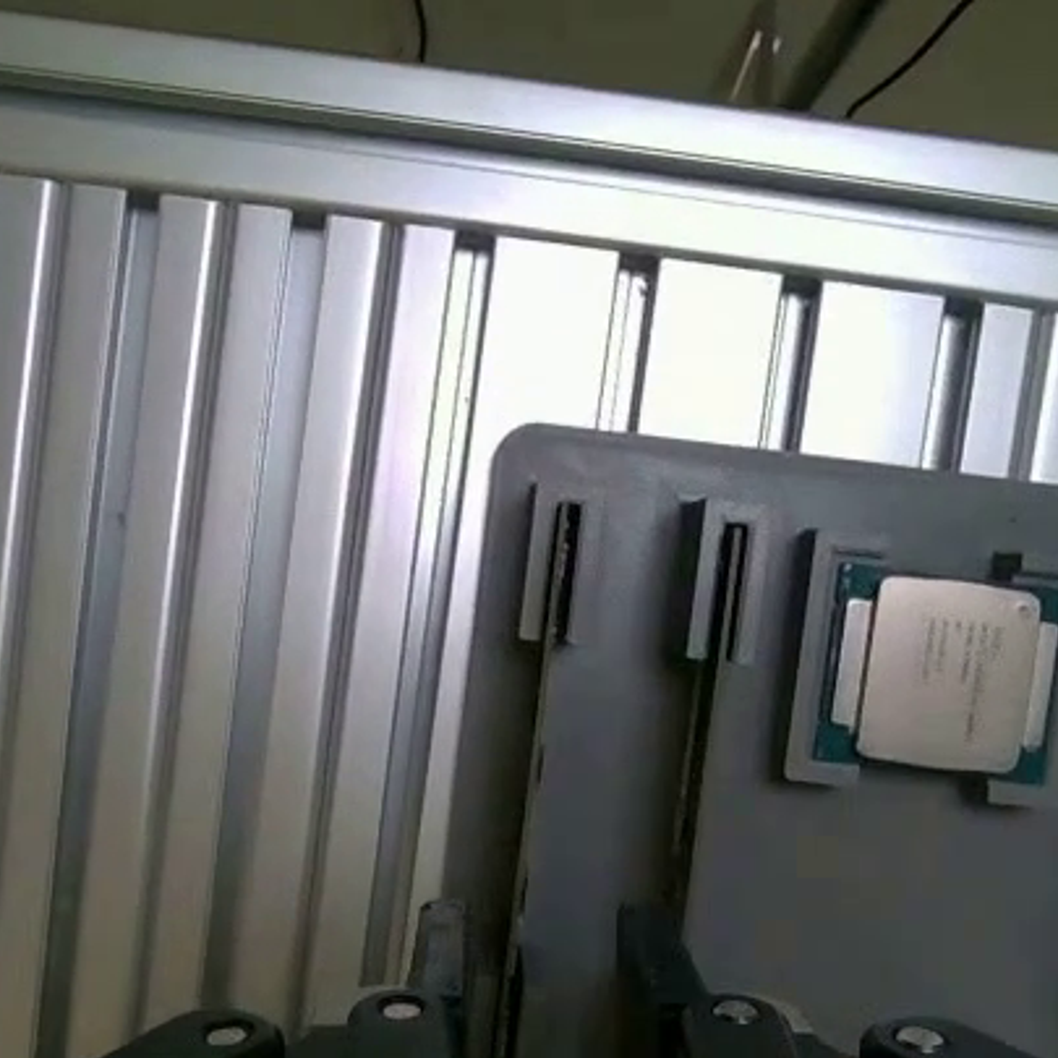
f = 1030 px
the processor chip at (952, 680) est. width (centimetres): 4
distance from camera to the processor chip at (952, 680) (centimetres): 23
